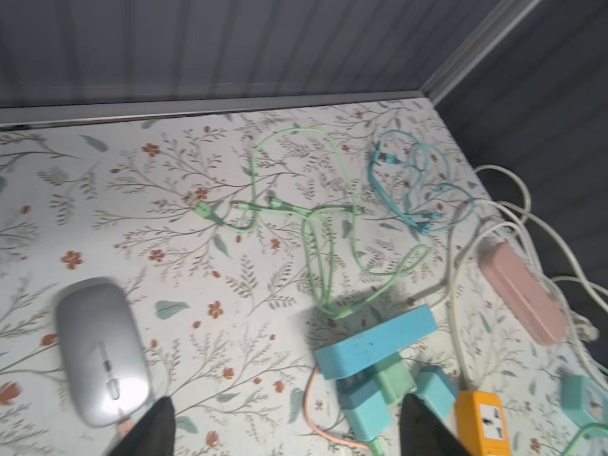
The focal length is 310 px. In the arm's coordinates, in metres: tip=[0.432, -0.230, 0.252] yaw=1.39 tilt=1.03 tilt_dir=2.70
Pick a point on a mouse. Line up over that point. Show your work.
Mouse: at (98, 339)
Going straight down, the gripper lands at: (185, 415)
Gap right in the picture: about -0.081 m
Gap up in the picture: about 0.051 m
Picture right, in the arm's axes = (cos(yaw), sin(yaw)) = (cos(1.39), sin(1.39)) = (0.180, 0.984)
Picture up, in the arm's axes = (-sin(yaw), cos(yaw)) = (-0.984, 0.180)
Move = gap right * picture right + gap up * picture up = -0.081 * (0.180, 0.984) + 0.051 * (-0.984, 0.180) = (-0.065, -0.071) m
New position = tip + move = (0.432, -0.230) + (-0.065, -0.071) = (0.367, -0.301) m
Length of the move = sqrt((-0.065)^2 + (-0.071)^2) = 0.096 m
Lined up to begin with (within 0.02 m)? 0.096 >= 0.02, so no
